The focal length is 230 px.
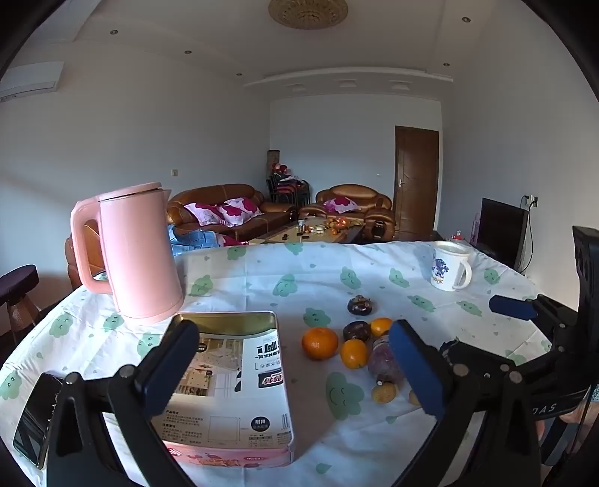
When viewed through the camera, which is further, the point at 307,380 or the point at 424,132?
the point at 424,132

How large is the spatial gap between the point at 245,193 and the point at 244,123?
1.440 meters

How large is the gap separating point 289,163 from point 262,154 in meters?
0.608

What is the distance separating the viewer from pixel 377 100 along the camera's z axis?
3.479 metres

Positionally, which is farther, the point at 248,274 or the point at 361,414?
the point at 248,274

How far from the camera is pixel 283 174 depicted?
14.008 feet

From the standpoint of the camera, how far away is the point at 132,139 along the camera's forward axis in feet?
6.123

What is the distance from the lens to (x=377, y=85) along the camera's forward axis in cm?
308.4

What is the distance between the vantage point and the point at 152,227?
1.025 ft

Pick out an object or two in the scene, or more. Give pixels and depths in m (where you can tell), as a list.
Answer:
- white mug (449, 270): 0.421 m
- pink kettle (139, 255): 0.303 m
- purple root (384, 358): 0.221 m
- open pink tin box (232, 455)
- phone (34, 420)

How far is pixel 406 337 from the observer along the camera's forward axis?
9.0 cm

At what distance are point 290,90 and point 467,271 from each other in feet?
15.303

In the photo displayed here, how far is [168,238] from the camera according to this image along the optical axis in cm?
36.1

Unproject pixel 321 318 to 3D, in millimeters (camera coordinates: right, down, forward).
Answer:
(47, 103, 370)

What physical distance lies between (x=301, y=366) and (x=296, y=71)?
4.279 metres

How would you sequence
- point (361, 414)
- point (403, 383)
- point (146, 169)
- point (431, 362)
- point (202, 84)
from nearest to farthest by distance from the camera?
point (431, 362), point (361, 414), point (403, 383), point (146, 169), point (202, 84)

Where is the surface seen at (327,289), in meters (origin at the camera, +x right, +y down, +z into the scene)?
(0.070, 0.067, 0.454)

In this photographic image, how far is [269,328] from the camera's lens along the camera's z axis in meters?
0.316
